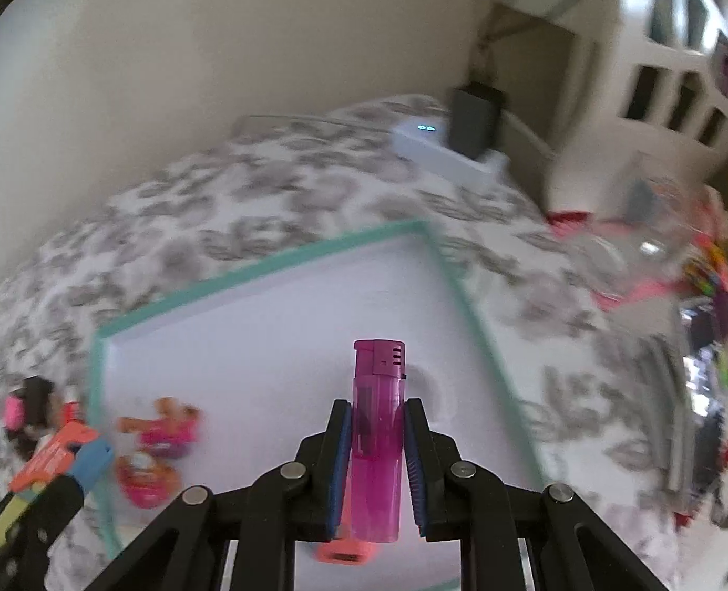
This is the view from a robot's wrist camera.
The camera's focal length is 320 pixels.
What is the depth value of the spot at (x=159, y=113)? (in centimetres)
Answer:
33.5 centimetres
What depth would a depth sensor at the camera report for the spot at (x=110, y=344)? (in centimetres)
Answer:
22.0 centimetres
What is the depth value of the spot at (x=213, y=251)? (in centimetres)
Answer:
27.5 centimetres
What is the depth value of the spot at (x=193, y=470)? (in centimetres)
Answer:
17.5 centimetres
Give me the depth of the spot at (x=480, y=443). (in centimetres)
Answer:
17.4 centimetres
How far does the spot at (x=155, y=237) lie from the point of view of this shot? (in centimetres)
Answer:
29.7 centimetres
